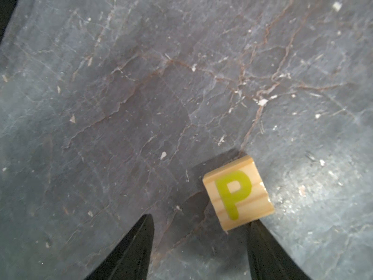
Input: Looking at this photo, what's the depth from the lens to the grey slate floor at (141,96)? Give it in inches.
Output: Approx. 4.3 inches.
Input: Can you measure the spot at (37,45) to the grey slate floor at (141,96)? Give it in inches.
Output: Approx. 3.8 inches.
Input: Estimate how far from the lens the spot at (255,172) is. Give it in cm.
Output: Approx. 8.2 centimetres.
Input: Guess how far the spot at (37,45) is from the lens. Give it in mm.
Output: Approx. 128 millimetres.
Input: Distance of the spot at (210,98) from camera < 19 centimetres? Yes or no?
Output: Yes.
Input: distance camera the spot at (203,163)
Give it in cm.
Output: Approx. 10.1 centimetres.
